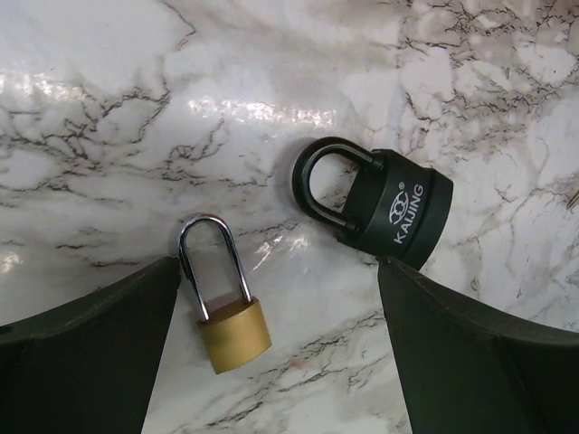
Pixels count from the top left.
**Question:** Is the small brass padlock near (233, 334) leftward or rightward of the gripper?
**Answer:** With the gripper as reference, the small brass padlock near (233, 334) sits to the left.

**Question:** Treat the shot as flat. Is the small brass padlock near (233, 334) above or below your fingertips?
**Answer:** The small brass padlock near (233, 334) appears below the fingertips in the shot.

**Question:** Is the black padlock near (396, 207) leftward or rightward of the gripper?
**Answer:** With the gripper as reference, the black padlock near (396, 207) sits to the right.

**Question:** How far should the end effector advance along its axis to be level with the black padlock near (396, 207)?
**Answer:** The approach-axis offset between the TCP and the black padlock near (396, 207) is 35 mm.

